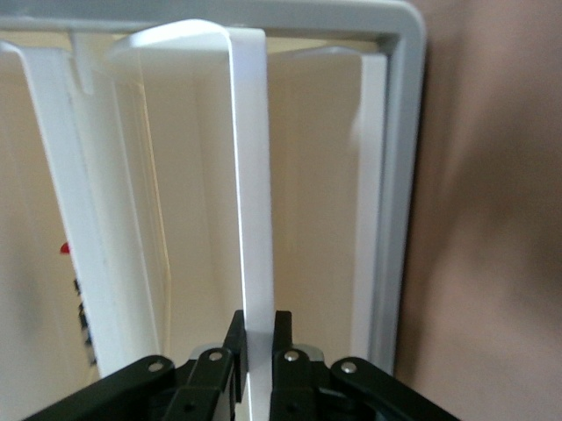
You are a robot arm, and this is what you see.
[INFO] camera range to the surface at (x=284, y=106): 23.6 centimeters
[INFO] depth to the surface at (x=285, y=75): 21.6 centimeters
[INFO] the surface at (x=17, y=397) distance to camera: 20.9 centimeters
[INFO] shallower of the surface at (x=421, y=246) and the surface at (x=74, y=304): the surface at (x=421, y=246)
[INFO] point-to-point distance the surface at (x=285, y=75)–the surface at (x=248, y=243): 13.8 centimeters
